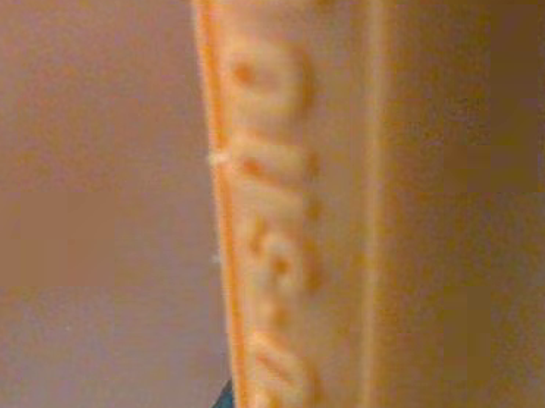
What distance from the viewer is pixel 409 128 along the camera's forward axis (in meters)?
0.05

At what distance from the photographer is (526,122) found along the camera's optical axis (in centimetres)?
4.6

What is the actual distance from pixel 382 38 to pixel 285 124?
1.2cm

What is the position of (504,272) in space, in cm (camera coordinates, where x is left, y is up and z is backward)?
(-2.0, -0.6, -5.0)

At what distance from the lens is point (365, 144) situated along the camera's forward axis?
1.97 inches

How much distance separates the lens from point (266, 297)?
6.1cm

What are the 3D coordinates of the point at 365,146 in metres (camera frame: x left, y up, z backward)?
(-0.008, 0.005, -0.050)

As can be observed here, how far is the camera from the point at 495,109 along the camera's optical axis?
0.05 m

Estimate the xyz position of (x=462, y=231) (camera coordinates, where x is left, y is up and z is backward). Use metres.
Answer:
(-0.016, -0.002, -0.049)

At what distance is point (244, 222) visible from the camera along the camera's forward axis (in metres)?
0.06

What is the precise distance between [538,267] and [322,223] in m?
0.02

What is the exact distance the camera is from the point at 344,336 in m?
0.06

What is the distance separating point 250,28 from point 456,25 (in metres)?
0.02

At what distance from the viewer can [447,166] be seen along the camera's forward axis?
48 millimetres

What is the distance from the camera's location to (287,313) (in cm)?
6.0
